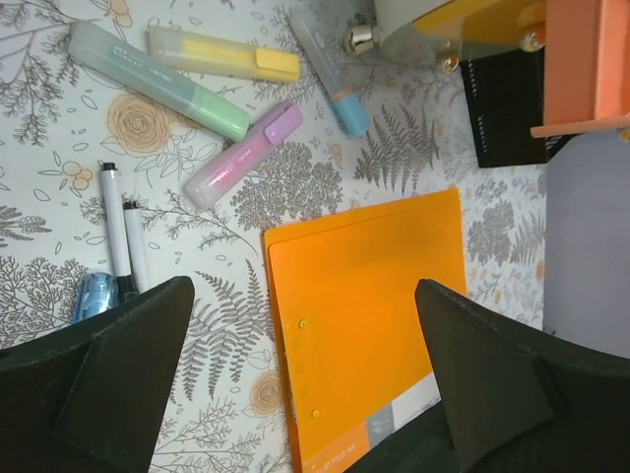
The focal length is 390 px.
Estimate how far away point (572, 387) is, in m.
0.062
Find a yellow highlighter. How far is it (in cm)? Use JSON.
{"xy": [182, 49], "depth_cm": 25.7}
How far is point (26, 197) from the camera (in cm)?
21.6
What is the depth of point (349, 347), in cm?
38.1
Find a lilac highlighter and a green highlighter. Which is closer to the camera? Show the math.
Lilac highlighter: at (228, 168), depth ~ 28.1 cm
Green highlighter: at (94, 46), depth ~ 22.4 cm
Depths: 22.4 < 28.1
Closer to the camera: green highlighter
